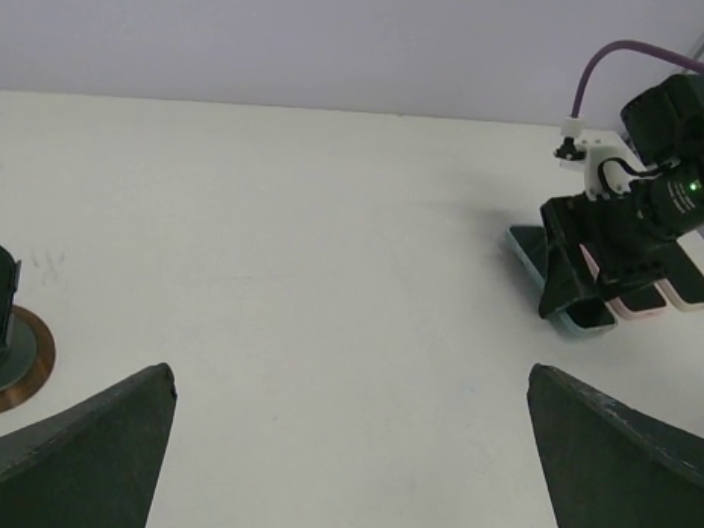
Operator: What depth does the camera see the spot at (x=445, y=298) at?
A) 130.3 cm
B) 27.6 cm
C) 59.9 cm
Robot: C
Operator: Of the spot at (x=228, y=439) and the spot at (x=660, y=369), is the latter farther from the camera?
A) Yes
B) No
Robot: A
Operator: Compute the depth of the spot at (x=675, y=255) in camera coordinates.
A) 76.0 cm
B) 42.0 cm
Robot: A
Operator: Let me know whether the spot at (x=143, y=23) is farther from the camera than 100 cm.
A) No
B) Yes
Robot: A
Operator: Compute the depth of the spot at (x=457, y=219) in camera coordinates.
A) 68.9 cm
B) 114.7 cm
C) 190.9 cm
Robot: A
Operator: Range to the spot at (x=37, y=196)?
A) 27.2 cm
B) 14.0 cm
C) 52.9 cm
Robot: C
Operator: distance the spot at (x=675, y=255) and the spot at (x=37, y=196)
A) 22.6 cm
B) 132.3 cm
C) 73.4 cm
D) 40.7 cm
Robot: C
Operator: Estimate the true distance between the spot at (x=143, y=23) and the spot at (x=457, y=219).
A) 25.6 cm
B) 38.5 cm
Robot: B
